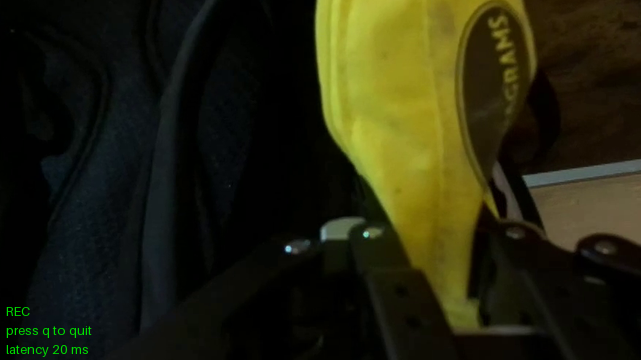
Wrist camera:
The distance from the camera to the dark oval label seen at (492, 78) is 4.9 inches.
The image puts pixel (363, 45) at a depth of 4.9 inches.
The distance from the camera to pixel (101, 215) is 12.2 inches.
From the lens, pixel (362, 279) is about 4.2 inches away.
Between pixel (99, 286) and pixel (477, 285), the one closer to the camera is pixel (477, 285).
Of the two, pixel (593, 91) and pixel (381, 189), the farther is pixel (593, 91).
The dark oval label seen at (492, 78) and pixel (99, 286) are 9.3 inches apart.
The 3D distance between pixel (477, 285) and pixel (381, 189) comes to 1.5 inches.
